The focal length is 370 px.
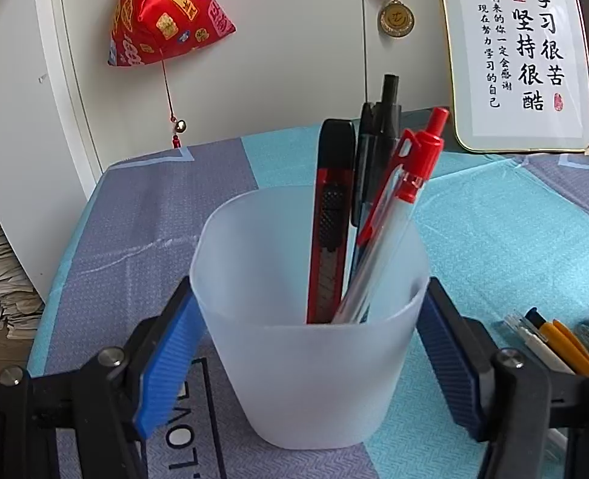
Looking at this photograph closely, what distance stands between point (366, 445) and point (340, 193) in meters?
0.112

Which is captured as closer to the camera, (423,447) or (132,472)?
(132,472)

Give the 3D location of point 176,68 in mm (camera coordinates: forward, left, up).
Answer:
(553, 204, 280)

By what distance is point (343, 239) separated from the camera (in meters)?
0.132

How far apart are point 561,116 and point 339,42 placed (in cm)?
40.1

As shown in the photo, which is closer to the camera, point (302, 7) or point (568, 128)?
point (568, 128)

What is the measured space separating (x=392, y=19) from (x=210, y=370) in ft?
2.063

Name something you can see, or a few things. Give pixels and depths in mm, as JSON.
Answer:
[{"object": "red-capped pen", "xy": [404, 199], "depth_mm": 113}, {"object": "black pen", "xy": [377, 150], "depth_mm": 118}, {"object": "red utility knife", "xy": [331, 217], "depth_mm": 131}]

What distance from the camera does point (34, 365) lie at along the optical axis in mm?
182

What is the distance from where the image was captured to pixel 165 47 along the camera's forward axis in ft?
1.465

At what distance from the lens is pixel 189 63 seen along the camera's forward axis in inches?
21.81

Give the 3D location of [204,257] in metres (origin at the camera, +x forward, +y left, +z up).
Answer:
(0.118, 0.029, -0.006)

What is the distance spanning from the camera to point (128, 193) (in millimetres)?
348

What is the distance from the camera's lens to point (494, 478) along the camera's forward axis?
46 mm

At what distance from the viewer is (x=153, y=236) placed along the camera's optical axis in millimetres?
286

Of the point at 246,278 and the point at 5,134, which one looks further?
the point at 5,134

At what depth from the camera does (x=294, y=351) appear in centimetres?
9.3

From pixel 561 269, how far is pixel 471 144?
7.36 inches
